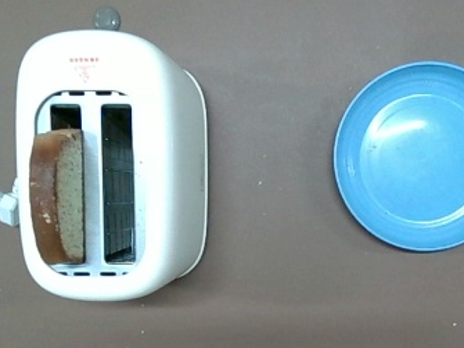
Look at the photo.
<question>Which is narrower in reality: the blue plate at column 425, row 155 or the crusty brown bread slice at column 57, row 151?
(A) the crusty brown bread slice
(B) the blue plate</question>
<answer>A</answer>
<question>Going by the image alone, is the crusty brown bread slice on the right or the left of the blue plate at column 425, row 155?
(A) left
(B) right</question>
<answer>A</answer>
<question>right or left: where does the blue plate at column 425, row 155 have to go to get to the toaster?
(A) right
(B) left</question>
<answer>B</answer>
<question>The blue plate at column 425, row 155 is staying where it is; to get the crusty brown bread slice there, must it go farther from the camera or closer to it?
(A) closer
(B) farther</question>
<answer>B</answer>
